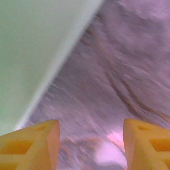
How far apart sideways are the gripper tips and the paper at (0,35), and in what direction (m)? 0.058 m to the left
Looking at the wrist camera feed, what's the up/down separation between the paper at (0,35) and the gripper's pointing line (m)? 0.039 m up
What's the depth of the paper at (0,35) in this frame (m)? approximately 0.113 m
